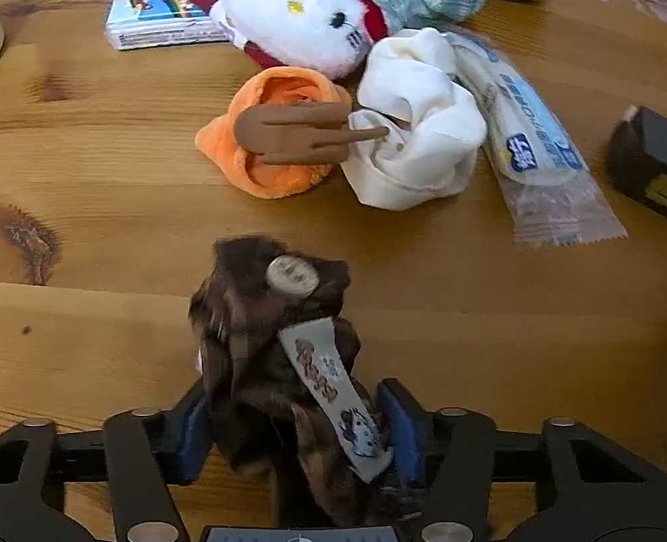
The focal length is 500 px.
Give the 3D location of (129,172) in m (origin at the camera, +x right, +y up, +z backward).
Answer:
(-0.087, 0.043, -0.200)

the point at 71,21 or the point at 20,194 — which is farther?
the point at 71,21

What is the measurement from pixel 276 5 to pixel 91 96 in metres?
0.103

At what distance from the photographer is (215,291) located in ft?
0.412

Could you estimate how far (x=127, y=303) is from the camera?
7.00 inches

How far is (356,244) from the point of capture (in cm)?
19.4

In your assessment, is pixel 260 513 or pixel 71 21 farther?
pixel 71 21

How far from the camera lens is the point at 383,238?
0.196 metres

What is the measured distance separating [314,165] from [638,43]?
0.846 feet

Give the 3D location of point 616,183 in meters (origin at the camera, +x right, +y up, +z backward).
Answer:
(0.139, 0.043, -0.215)

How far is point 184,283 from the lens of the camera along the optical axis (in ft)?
0.599

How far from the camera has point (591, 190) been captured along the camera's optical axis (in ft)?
0.704

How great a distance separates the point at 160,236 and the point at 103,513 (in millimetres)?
109

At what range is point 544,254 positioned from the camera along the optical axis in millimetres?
200

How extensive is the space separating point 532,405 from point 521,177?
96 millimetres

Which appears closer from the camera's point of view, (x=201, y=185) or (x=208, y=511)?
(x=208, y=511)

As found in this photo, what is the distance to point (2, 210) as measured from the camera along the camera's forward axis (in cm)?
18.9

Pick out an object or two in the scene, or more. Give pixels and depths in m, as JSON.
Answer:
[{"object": "cream cloth", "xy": [416, 127], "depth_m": 0.173}, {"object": "small book", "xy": [152, 13], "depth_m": 0.211}, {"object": "orange cloth", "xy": [222, 140], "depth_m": 0.188}, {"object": "brown furry scrunchie", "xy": [275, 355], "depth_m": 0.122}, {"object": "wipes packet", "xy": [530, 141], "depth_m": 0.205}, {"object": "white cat plush", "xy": [302, 11], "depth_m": 0.183}]
